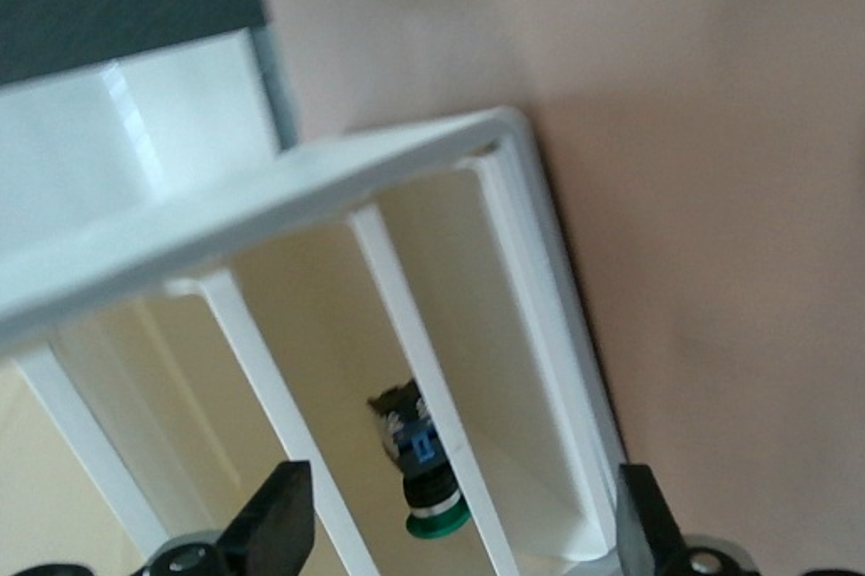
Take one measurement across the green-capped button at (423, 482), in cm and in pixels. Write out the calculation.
Actual size ≈ 8.4 cm
Opposite edges: (386, 390), (445, 537)
Apparent size = √((445 − 386)² + (537 − 390)²) = 158 px
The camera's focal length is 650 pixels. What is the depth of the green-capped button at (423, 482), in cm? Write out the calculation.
Depth = focal length × actual size ÷ apparent size = 650 × 8.4 ÷ 158 = 34.6 cm
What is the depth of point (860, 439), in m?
0.22
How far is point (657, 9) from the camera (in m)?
0.23
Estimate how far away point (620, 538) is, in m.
0.15
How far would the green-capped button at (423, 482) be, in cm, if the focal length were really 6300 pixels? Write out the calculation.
Depth = focal length × actual size ÷ apparent size = 6300 × 8.4 ÷ 158 = 334.9 cm
